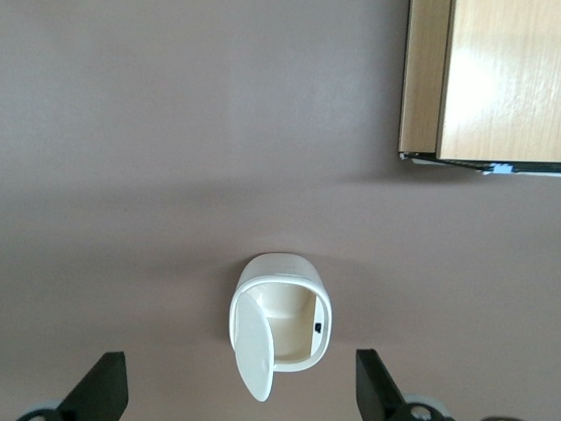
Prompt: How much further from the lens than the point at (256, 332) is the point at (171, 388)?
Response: 175 millimetres

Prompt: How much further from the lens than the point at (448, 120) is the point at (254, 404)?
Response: 247 millimetres

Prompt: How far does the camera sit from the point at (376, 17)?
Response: 556 millimetres

